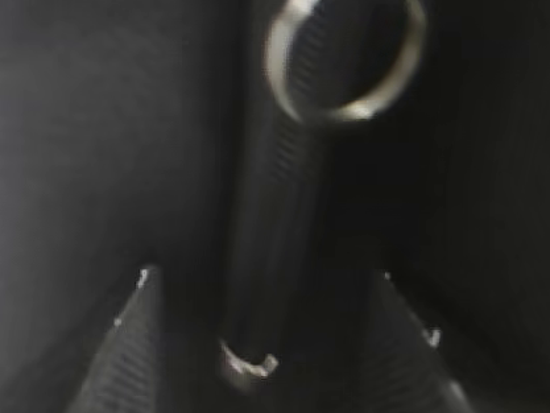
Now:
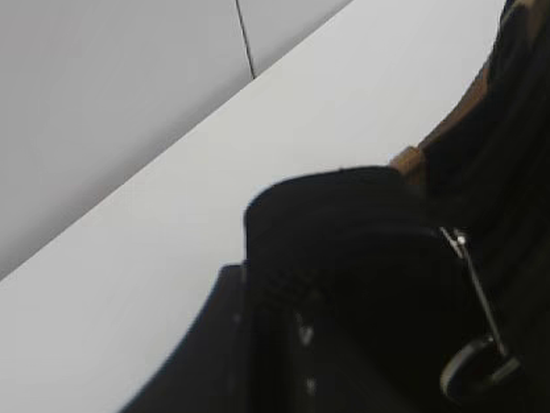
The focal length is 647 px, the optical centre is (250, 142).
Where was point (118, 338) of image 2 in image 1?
out of view
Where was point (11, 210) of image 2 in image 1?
out of view
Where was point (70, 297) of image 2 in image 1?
out of view
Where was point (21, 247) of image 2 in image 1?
out of view
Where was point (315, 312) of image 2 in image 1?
on the gripper
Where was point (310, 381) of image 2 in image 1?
on the gripper
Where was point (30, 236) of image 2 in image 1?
out of view
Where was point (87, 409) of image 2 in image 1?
out of view
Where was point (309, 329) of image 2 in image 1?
on the gripper
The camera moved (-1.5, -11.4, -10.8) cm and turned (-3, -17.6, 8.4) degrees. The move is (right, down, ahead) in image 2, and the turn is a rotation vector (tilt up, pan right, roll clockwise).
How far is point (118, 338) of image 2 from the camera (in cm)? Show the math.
Same point in image 1: out of view, so can't triangulate
Estimated depth ≈ 36.4 cm
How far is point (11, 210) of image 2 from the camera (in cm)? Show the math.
Same point in image 1: out of view, so can't triangulate
Estimated depth ≈ 44.3 cm
